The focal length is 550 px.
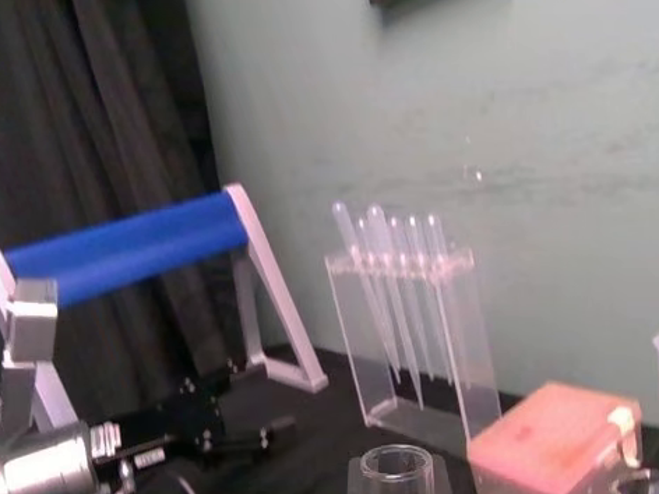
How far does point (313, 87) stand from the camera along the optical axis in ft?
3.597

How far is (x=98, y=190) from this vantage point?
1068 mm

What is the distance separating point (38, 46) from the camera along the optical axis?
1054mm

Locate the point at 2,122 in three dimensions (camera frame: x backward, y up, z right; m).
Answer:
(-1.104, 0.238, -0.627)

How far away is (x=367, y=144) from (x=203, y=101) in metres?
0.445

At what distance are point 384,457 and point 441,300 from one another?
29.8 centimetres

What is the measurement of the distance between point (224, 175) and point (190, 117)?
26.9 cm

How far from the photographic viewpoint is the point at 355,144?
1.051 meters

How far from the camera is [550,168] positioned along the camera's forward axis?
746 mm

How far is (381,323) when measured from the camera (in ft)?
1.863

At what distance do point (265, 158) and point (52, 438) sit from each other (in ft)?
3.205

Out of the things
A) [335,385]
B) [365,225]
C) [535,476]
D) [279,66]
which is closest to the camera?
[535,476]

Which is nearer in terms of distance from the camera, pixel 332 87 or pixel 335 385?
pixel 335 385

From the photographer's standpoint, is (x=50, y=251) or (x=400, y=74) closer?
(x=50, y=251)

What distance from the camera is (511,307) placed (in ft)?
2.856

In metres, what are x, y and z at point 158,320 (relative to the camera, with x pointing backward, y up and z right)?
(-1.080, -0.143, -0.330)

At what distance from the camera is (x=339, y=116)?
106.3 cm

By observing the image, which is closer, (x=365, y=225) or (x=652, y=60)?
(x=365, y=225)

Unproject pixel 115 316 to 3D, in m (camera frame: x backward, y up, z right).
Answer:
(-1.086, -0.135, -0.415)

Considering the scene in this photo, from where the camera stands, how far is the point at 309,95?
3.649 ft

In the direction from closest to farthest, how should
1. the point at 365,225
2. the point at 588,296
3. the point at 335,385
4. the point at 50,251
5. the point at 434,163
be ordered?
the point at 365,225, the point at 50,251, the point at 335,385, the point at 588,296, the point at 434,163

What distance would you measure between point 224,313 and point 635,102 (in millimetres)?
718

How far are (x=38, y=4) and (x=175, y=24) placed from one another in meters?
0.280
